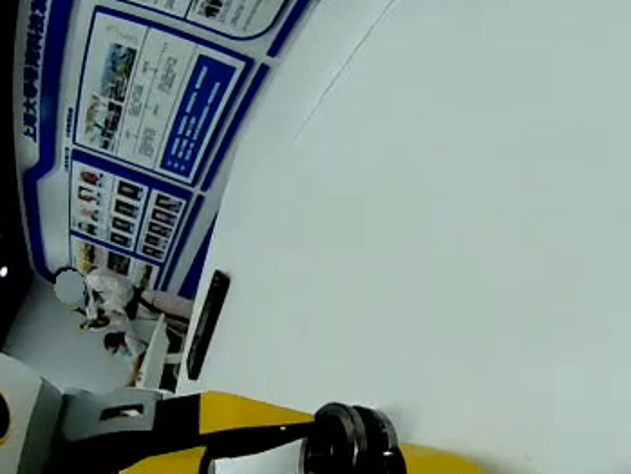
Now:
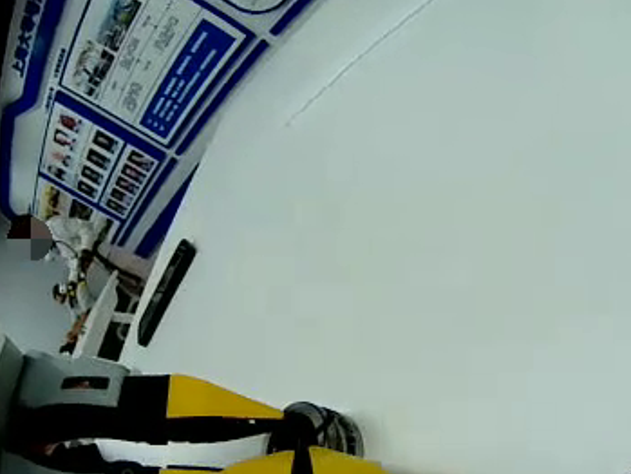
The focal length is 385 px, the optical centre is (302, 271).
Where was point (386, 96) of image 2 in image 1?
[376, 93]
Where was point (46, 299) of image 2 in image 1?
[99, 352]
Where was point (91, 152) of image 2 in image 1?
[118, 203]
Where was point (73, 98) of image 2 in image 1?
[89, 154]
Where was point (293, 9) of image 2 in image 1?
[285, 28]
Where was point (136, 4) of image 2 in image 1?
[131, 52]
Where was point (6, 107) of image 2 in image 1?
[26, 174]
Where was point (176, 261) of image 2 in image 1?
[213, 293]
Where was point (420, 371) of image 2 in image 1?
[441, 357]
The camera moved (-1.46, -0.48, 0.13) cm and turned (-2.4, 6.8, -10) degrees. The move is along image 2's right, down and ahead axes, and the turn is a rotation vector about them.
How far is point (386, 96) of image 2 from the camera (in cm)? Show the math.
Same point in image 1: (376, 93)
Lens distortion: too large to triangulate
Depth: about 25.9 cm
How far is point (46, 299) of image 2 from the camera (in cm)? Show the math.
Same point in image 1: (99, 352)
Lens distortion: too large to triangulate
Depth: about 341.3 cm
